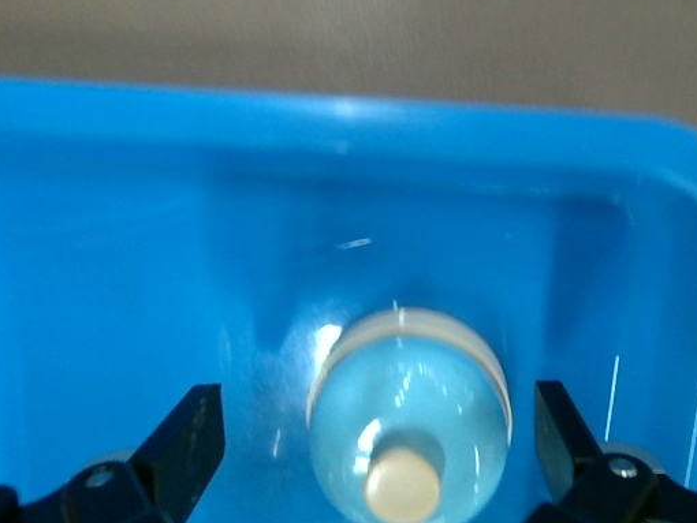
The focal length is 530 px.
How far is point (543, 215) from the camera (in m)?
0.163
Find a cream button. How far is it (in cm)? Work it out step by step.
Pixel: (402, 484)
Edge pixels: (364, 485), (439, 485)
Apparent span = 439 − 364 = 75 px
Real span ≈ 2.0 cm
Depth = focal length × real span / apparent span = 530 × 2.0 / 75 = 14.1 cm
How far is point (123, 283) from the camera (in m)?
0.173
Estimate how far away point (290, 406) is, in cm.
17.9
